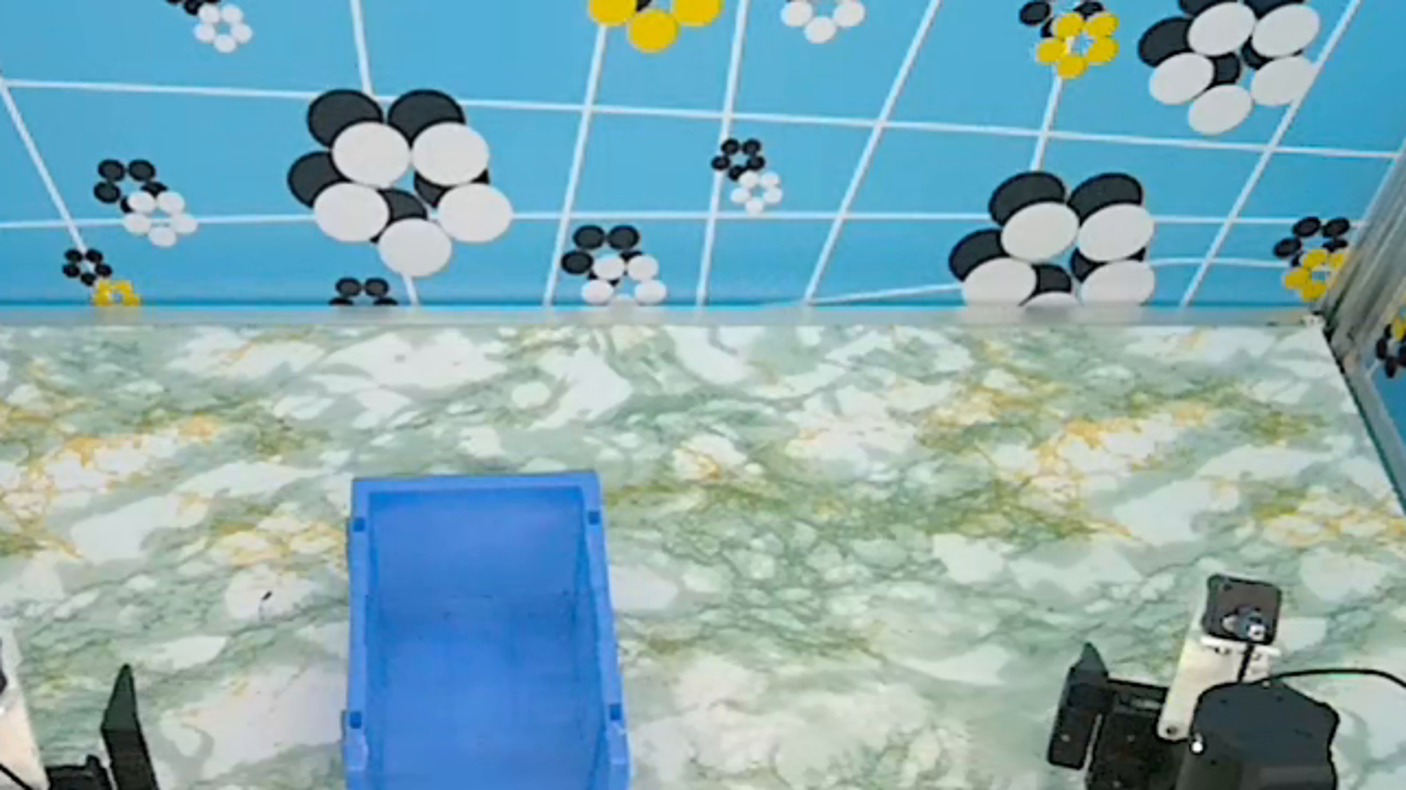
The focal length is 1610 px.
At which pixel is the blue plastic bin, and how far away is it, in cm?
(480, 672), 102.7 cm
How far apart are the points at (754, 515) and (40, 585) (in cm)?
48.6
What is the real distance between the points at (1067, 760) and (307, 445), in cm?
54.4
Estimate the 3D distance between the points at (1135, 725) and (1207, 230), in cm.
50.5
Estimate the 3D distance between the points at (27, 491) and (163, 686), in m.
0.20
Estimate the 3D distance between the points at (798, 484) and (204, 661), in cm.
42.4
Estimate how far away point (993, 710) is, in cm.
101.5
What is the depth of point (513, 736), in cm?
99.8
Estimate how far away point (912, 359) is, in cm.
120.3
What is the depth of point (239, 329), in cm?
122.4
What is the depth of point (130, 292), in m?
1.26
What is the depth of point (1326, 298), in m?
1.24
